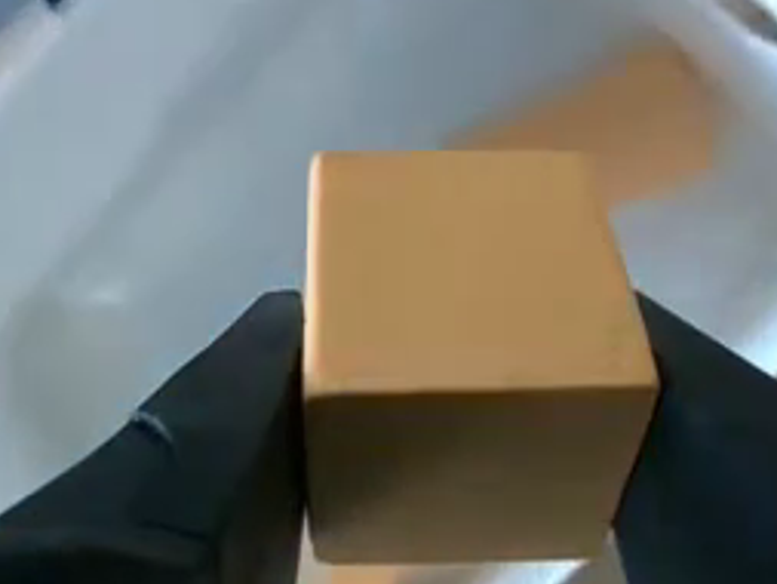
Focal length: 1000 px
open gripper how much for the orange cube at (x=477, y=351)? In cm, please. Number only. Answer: 3.0
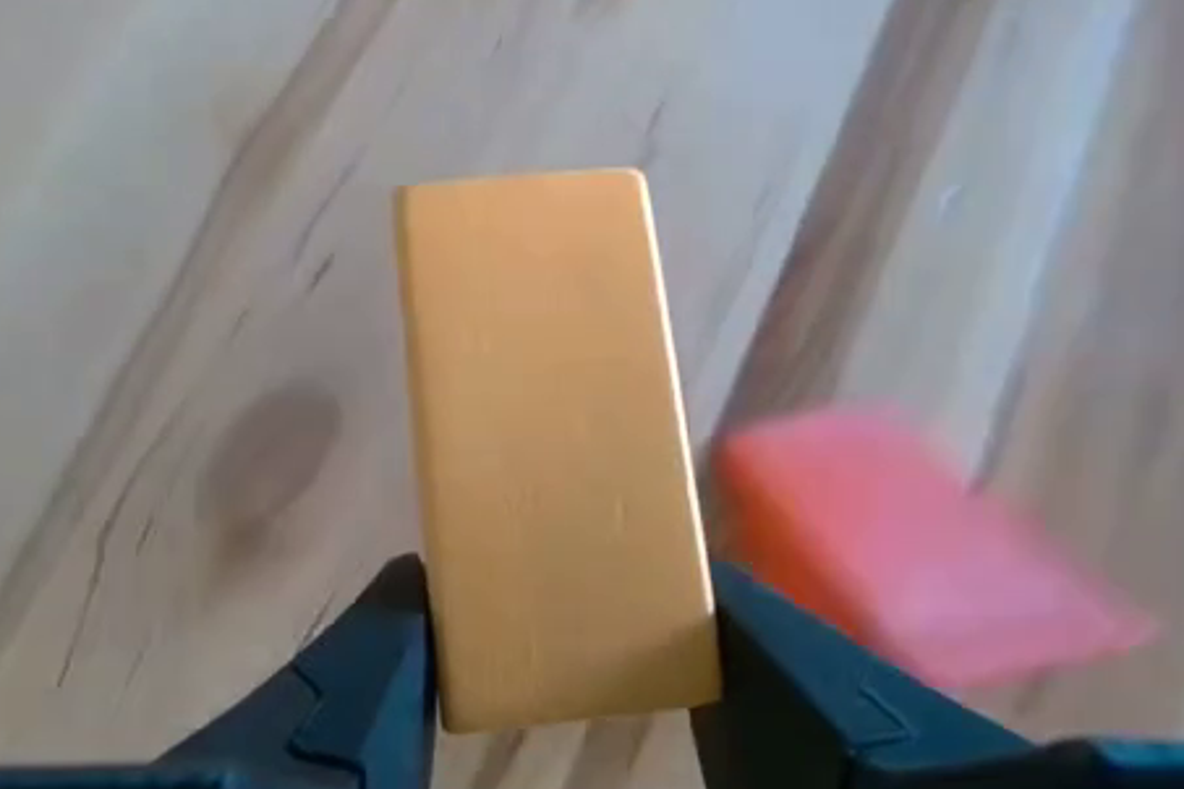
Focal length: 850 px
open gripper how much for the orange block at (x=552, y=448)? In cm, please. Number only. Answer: 2.8
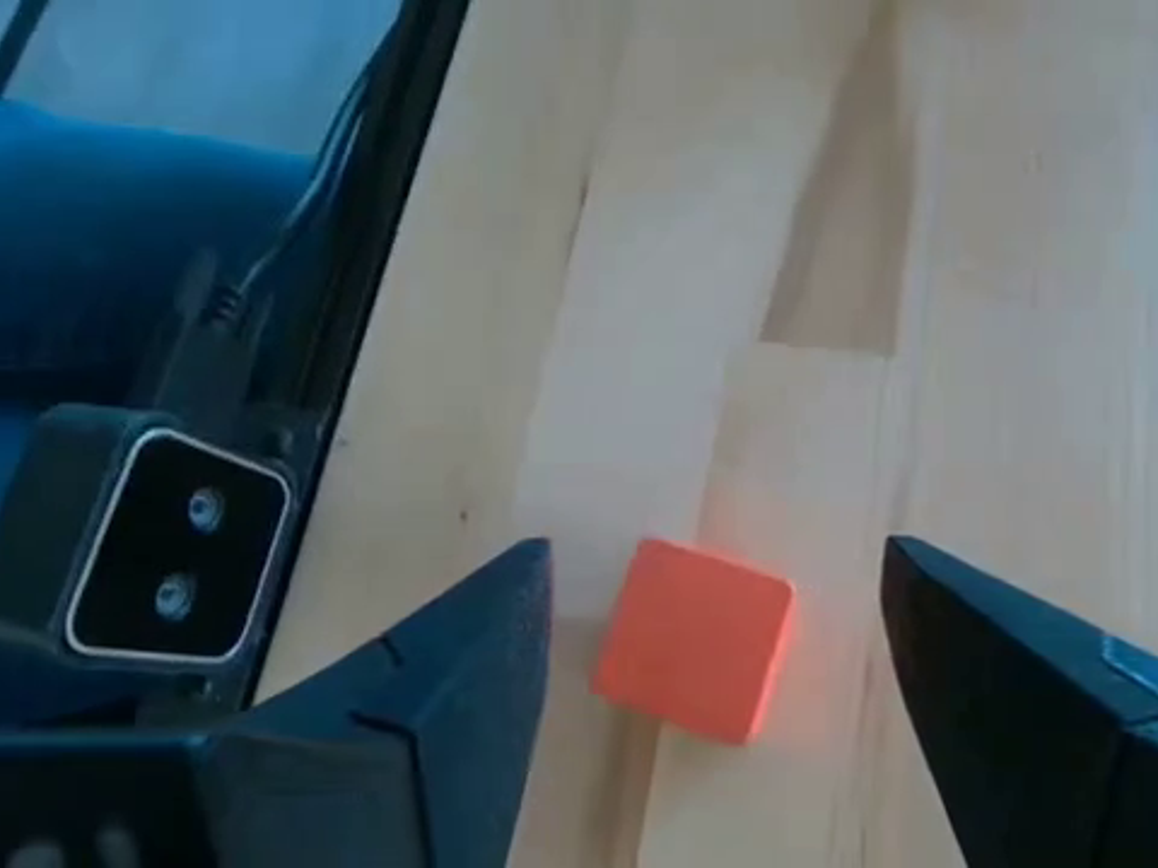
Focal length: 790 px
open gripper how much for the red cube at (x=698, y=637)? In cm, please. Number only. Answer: 3.1
